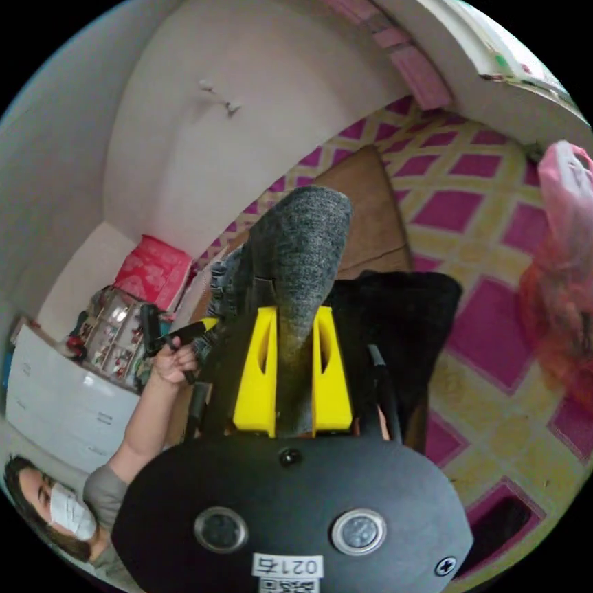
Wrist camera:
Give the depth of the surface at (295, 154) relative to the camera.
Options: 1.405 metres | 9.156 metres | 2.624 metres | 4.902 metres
1.405 metres
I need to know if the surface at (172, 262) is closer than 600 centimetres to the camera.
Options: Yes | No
Yes
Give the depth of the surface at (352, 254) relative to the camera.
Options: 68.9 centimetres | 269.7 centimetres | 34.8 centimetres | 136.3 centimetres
68.9 centimetres
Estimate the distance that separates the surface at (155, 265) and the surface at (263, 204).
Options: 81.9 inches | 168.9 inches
81.9 inches
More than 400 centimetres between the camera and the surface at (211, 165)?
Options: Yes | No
No
